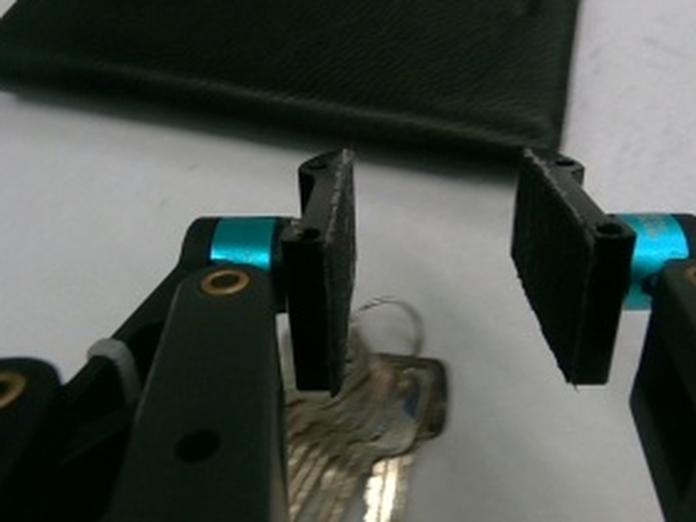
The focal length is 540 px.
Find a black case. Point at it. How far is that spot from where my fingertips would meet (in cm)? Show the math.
Where the fingertips would meet: at (434, 254), depth: about 11.2 cm
Black case: at (361, 33), depth: about 16.7 cm
Ahead = object depth - fingertip depth = 16.7 - 11.2 = 5.5 cm
Right of the fingertips: about -1.8 cm
Down from the fingertips: about -6.5 cm
Straight-line distance = sqrt(ahead^2 + right^2 + down^2) = sqrt(5.5^2 + (-1.8)^2 + (-6.5)^2) = 8.7 cm
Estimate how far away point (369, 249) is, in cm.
15.2
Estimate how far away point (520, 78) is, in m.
0.154
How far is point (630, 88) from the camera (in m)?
0.172
